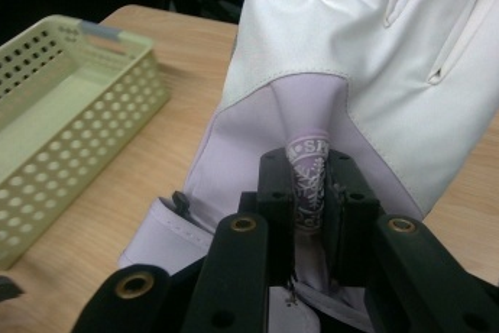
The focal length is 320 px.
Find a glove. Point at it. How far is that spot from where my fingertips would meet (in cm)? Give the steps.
Where the fingertips would meet: pixel (297, 180), depth: about 11.2 cm
Glove: pixel (373, 71), depth: about 11.2 cm
Ahead = object depth - fingertip depth = 11.2 - 11.2 = 0.0 cm
Right of the fingertips: about 2.7 cm
Down from the fingertips: about -3.9 cm
Total distance = sqrt(ahead^2 + right^2 + down^2) = sqrt(0.0^2 + 2.7^2 + (-3.9)^2) = 4.7 cm
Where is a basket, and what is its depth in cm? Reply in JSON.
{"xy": [67, 91], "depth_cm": 46.4}
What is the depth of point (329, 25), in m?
0.10
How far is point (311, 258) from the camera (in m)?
0.10
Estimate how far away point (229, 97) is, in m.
0.12
